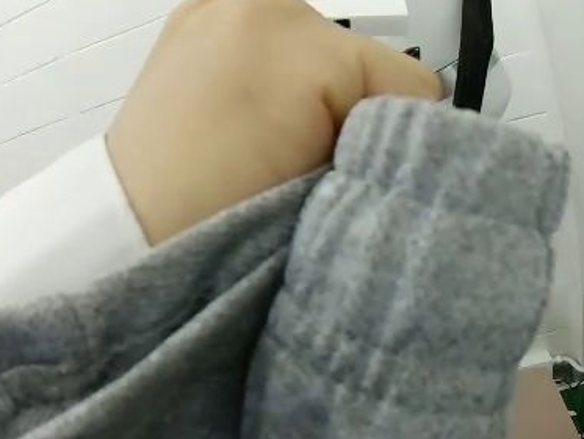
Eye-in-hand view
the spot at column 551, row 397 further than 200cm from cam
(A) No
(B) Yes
A
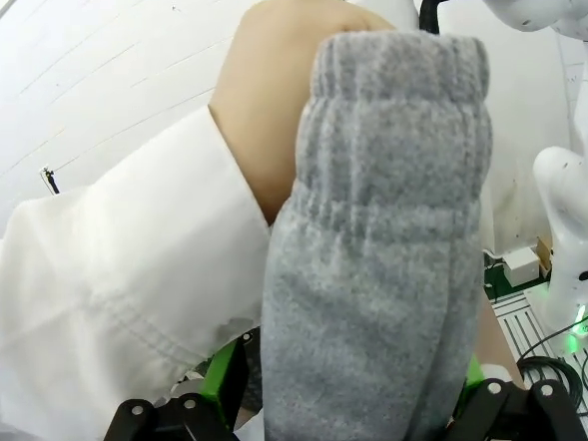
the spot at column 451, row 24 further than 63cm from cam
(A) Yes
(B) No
A
